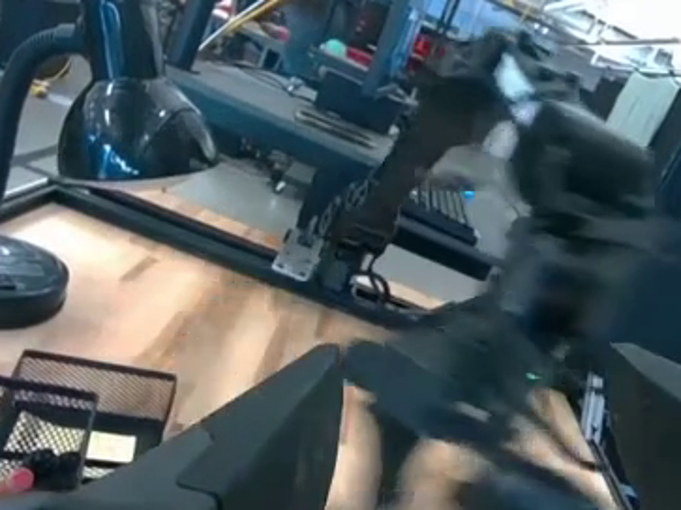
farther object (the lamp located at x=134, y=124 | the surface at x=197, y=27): the surface at x=197, y=27
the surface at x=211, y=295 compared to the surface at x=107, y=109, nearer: the surface at x=107, y=109
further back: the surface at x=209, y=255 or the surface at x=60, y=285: the surface at x=209, y=255
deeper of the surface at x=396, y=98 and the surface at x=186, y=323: the surface at x=396, y=98
